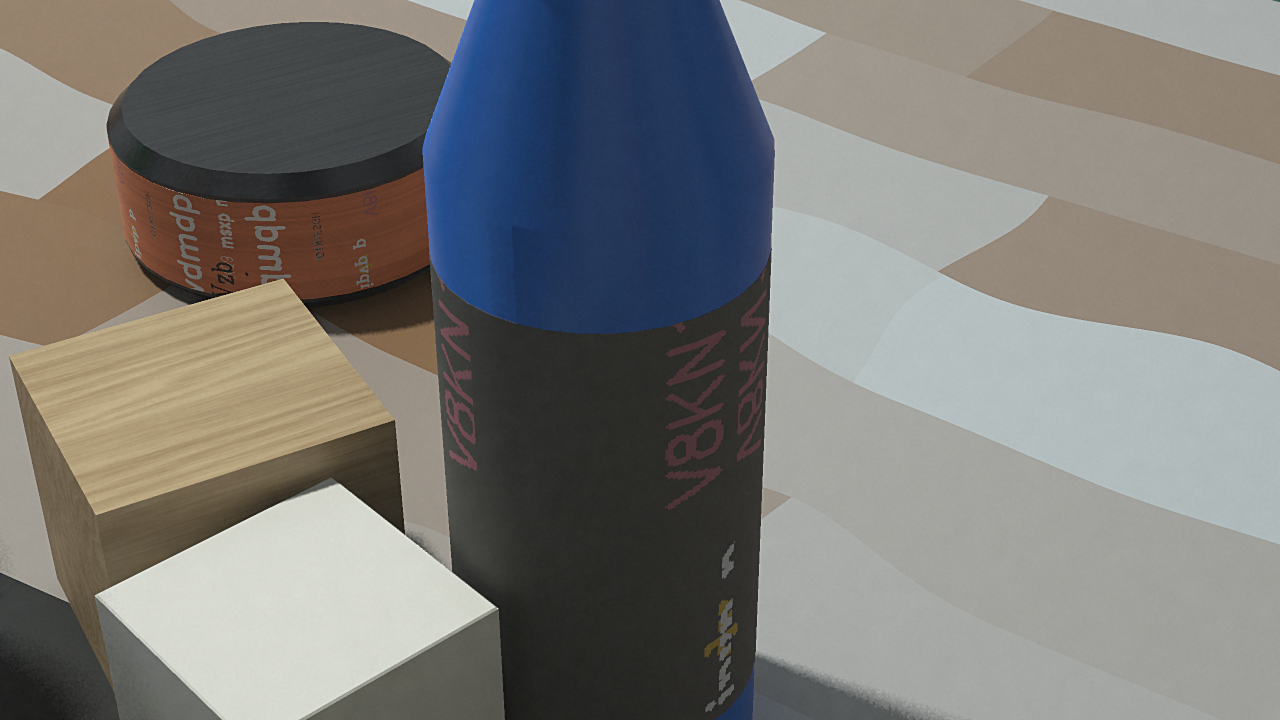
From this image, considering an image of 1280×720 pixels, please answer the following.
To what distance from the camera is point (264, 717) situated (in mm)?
288

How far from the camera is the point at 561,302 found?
0.901ft

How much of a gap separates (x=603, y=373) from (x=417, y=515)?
125 millimetres

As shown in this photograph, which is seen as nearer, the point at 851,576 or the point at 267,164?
the point at 851,576

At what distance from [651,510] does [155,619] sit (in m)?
0.08

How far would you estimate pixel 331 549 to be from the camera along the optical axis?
1.045ft

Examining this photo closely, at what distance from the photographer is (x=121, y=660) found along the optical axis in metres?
0.31

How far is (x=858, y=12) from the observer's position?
587mm

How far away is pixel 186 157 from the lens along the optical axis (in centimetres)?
44.4

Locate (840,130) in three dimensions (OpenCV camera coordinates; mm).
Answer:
(52, -60, 527)

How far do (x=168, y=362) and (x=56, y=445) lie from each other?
0.088 feet

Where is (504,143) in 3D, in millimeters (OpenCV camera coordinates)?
(-18, -29, 269)

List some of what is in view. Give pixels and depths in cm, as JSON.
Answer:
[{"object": "can", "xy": [280, 161], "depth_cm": 44.2}]

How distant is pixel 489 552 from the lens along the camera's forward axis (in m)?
0.31

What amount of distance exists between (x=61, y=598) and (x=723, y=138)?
174 mm

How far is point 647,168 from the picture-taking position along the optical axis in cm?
26.7

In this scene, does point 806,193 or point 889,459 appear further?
point 806,193

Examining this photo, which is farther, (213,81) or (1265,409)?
(213,81)
